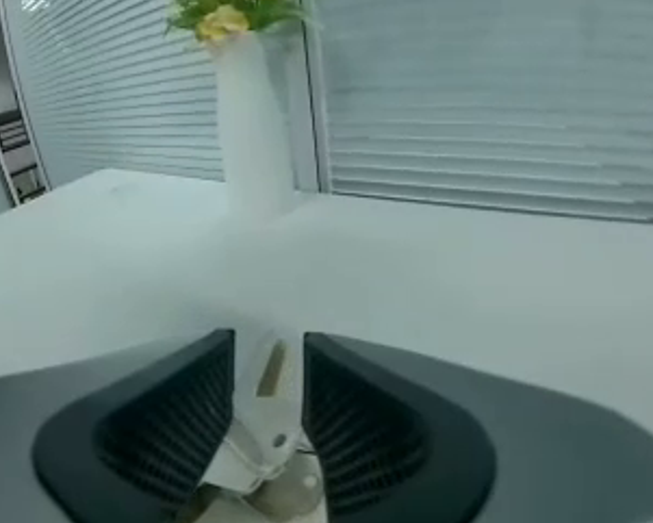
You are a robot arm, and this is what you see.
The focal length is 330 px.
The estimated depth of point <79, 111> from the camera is 0.65 m.
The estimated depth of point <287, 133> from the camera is 0.41 m.
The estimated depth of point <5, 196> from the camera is 1.35 m.
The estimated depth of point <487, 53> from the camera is 0.31 m.
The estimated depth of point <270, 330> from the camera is 0.28 m.
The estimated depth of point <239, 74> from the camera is 0.33 m.
